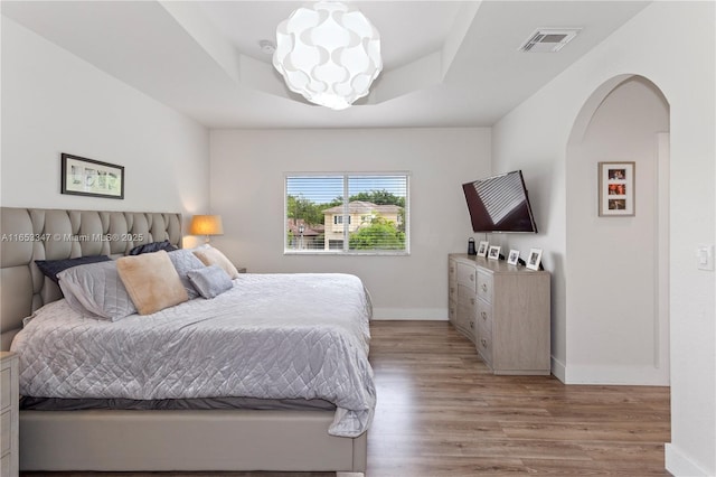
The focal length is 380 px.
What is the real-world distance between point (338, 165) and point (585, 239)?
3123 millimetres

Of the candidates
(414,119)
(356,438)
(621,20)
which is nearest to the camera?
(356,438)

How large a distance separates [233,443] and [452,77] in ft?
10.4

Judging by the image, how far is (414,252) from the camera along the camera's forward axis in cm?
520

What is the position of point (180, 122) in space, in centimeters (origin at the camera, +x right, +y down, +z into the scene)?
(-202, -132, 437)

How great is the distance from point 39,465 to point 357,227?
3933mm

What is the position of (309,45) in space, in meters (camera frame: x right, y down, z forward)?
(-0.27, -1.07, 2.12)

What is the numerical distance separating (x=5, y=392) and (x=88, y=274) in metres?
0.72

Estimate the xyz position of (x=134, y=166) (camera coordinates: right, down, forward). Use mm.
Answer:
(-2057, -665, 3529)

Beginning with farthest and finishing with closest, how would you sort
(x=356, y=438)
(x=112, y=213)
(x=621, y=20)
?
1. (x=112, y=213)
2. (x=621, y=20)
3. (x=356, y=438)

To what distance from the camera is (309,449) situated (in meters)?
1.93

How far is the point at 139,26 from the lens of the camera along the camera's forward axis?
2422 millimetres

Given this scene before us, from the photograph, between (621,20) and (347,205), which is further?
(347,205)

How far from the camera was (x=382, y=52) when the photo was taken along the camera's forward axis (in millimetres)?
3412

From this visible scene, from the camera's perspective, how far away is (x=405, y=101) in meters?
3.98

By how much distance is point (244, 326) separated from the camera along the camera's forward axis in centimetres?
204

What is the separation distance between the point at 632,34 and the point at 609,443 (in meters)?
2.50

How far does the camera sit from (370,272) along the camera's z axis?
5.23 meters

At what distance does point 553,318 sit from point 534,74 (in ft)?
7.00

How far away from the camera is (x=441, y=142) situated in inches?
202

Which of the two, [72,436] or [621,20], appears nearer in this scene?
[72,436]

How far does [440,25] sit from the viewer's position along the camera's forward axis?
9.71 ft

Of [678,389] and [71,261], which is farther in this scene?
[71,261]
